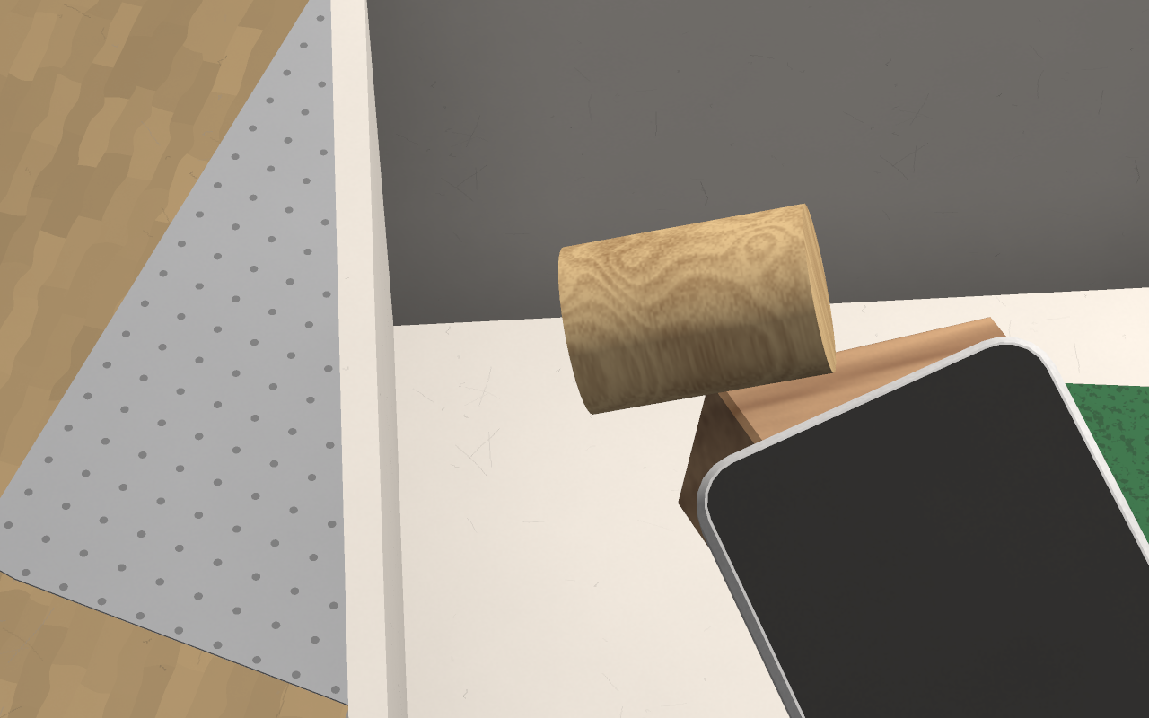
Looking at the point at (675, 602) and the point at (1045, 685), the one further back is the point at (675, 602).
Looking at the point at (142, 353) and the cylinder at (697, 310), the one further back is the point at (142, 353).
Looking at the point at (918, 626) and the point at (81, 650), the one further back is the point at (81, 650).
